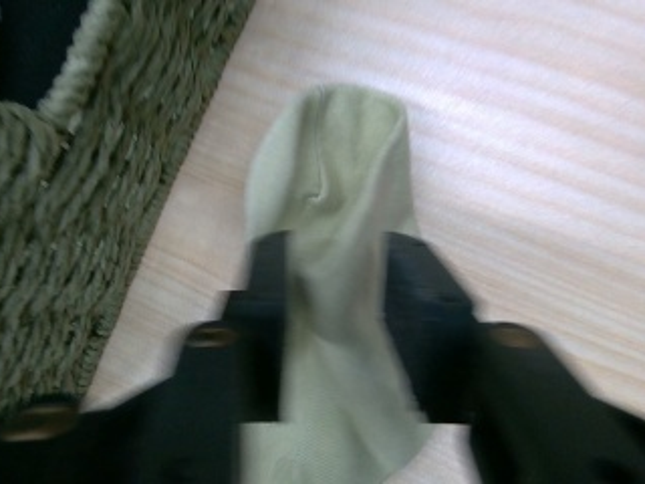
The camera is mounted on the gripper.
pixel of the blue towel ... not in view
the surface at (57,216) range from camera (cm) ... 10
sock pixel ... (331,172)
